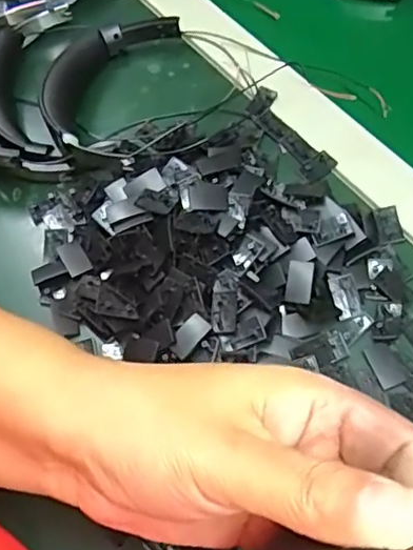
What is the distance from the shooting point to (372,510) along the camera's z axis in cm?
16.7

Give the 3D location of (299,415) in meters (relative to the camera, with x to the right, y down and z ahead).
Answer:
(0.030, 0.045, 0.197)

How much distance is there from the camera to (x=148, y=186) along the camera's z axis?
38.7cm

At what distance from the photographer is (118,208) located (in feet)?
1.27

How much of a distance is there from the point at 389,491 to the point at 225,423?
50 mm

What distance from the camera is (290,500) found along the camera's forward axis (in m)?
0.17

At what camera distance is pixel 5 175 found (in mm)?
427

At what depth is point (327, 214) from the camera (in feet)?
1.25

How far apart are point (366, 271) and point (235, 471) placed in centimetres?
22.4

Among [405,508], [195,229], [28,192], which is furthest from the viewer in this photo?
[28,192]

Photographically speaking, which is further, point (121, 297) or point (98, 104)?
point (98, 104)

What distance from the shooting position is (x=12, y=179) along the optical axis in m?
0.43

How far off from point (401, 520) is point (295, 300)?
203mm

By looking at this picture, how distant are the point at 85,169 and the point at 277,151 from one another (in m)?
0.14

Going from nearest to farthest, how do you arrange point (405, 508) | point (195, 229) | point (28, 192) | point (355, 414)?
point (405, 508) < point (355, 414) < point (195, 229) < point (28, 192)

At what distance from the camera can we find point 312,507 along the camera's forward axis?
171 mm

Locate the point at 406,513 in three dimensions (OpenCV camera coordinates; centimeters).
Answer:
(5.3, 6.3, 16.5)

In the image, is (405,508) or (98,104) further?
(98,104)

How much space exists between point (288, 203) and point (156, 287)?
0.324ft

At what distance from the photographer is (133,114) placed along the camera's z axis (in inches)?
18.26

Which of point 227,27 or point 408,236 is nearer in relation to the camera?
point 408,236

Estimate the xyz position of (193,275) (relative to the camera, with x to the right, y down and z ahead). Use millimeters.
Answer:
(-8, 0, 365)

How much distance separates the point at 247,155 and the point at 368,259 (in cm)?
11.0
